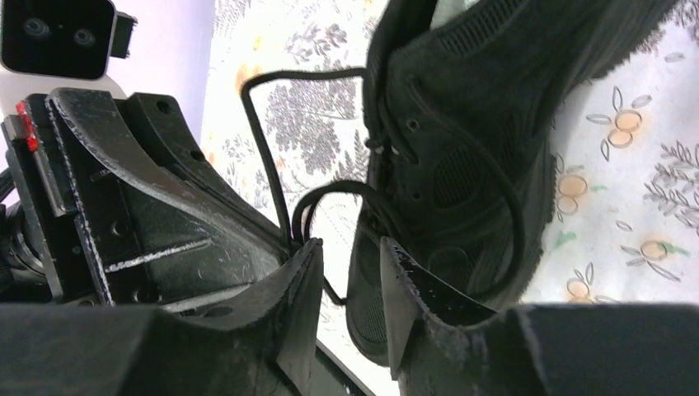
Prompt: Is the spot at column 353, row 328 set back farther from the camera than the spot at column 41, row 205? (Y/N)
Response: Y

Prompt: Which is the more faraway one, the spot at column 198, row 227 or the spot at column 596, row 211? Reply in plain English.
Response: The spot at column 596, row 211 is deeper.

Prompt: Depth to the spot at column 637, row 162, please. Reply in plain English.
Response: Looks like 15.7 centimeters.

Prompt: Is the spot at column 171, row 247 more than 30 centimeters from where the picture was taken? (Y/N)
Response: N

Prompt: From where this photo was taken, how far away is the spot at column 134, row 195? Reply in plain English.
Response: Estimated at 15.1 centimeters.

